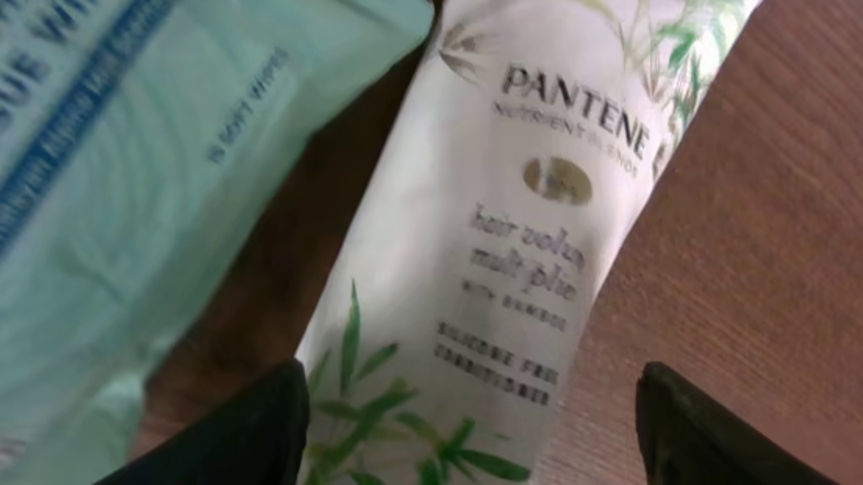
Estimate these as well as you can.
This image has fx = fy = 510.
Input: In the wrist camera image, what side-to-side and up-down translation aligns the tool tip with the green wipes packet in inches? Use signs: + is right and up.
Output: -1.6, +2.5
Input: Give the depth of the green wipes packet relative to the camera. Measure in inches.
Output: 2.9
